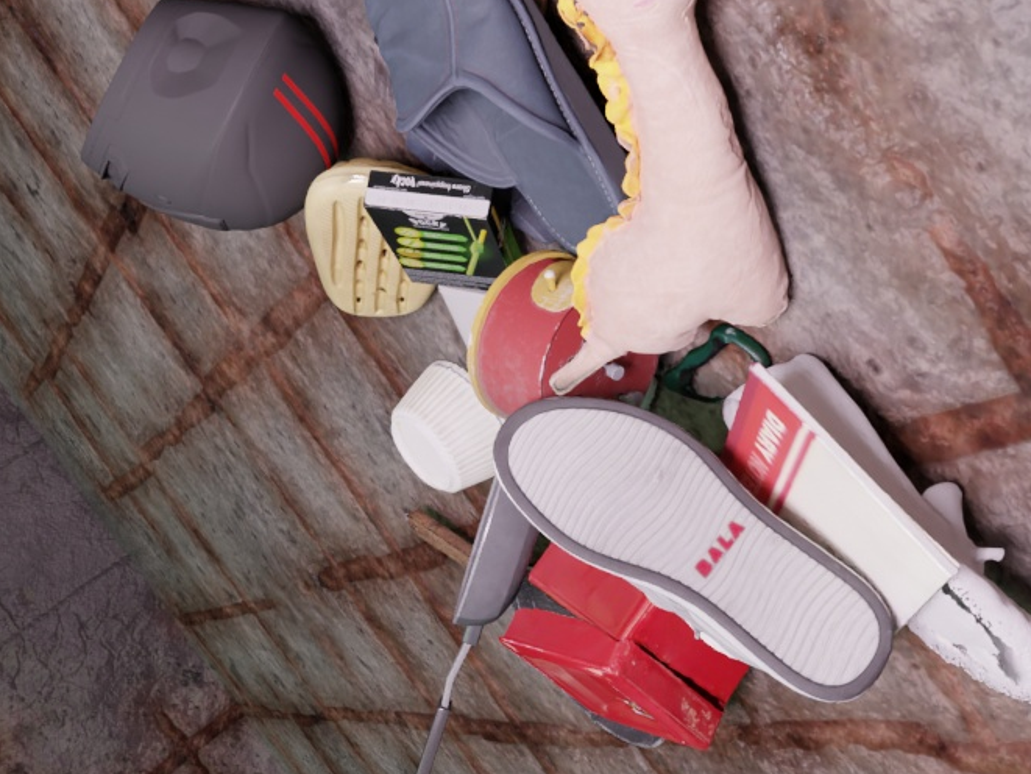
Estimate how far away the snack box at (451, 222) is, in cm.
96.8
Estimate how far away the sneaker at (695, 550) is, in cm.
86.7
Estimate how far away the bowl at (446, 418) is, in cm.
124.8
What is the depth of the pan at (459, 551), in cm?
134.4
